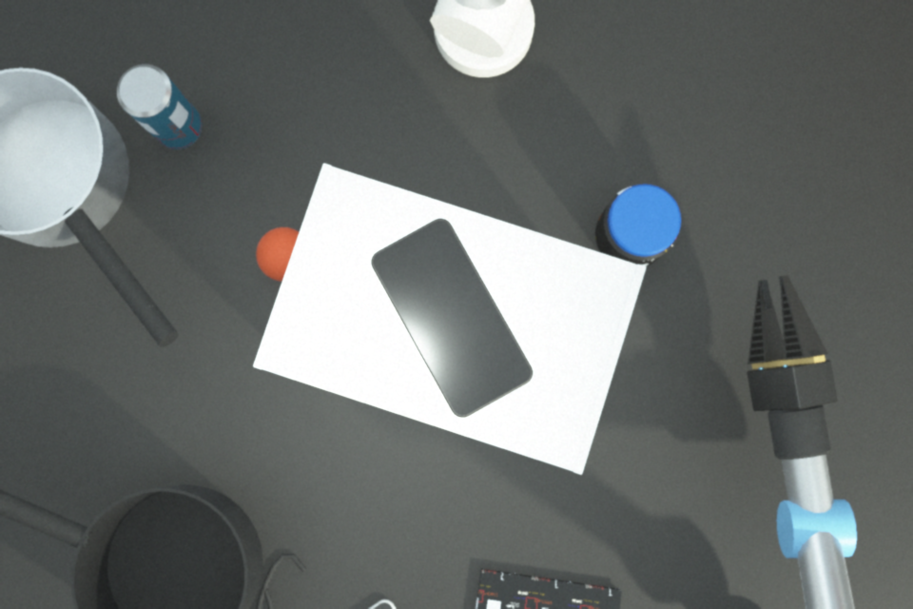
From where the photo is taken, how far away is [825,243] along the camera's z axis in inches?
45.55

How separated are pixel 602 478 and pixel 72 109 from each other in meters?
0.697

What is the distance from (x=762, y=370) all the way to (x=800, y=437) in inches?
2.84

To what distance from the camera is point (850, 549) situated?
1004 millimetres

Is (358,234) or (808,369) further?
(808,369)

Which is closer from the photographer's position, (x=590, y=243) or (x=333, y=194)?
(x=333, y=194)

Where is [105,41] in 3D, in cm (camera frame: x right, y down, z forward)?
(-38.7, -29.0, 118.3)

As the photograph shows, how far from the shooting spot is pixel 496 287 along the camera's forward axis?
2.777 ft

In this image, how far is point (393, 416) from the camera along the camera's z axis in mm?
1139

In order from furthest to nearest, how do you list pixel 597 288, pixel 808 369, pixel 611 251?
pixel 611 251
pixel 808 369
pixel 597 288

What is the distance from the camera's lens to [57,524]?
3.382 ft

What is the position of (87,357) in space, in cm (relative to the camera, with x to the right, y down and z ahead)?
(-39.5, 5.6, 114.7)

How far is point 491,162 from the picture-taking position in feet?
3.830

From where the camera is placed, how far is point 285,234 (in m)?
1.109

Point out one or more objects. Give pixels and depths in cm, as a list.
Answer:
- phone [452,318]: 83.6 cm
- ball [276,251]: 110.1 cm

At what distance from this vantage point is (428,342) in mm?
834

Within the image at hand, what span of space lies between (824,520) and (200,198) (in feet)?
2.349

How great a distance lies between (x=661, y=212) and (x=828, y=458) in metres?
0.324
